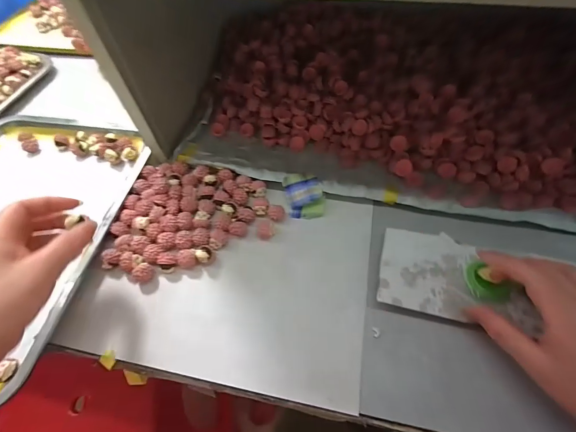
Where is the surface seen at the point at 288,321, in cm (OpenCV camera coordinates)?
(0.0, 10.4, 29.9)

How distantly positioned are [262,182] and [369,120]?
0.510ft

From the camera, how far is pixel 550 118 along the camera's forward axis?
35.9 cm

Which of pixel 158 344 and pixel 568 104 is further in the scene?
pixel 568 104

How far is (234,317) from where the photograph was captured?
0.305 metres

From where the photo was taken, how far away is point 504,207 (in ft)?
1.101

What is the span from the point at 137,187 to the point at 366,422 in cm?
35.2

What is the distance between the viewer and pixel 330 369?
0.899ft

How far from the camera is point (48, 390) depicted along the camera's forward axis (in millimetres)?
526

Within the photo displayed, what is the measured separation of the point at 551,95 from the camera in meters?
0.378

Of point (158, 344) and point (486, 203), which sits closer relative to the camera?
point (158, 344)

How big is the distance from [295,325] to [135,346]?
0.513ft

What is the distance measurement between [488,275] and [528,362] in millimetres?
74

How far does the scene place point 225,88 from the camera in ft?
1.500

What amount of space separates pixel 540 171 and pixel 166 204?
43.5 cm

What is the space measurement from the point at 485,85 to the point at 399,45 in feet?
0.441

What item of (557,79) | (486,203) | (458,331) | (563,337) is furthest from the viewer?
(557,79)

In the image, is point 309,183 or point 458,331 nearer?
point 458,331

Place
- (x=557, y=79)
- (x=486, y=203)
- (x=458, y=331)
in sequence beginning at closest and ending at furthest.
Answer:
(x=458, y=331)
(x=486, y=203)
(x=557, y=79)

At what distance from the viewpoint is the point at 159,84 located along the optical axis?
0.377m

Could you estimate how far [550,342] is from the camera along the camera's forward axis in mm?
230

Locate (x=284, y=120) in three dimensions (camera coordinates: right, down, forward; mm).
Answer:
(-5, -126, 402)

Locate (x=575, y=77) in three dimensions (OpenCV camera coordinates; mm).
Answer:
(377, -181, 396)
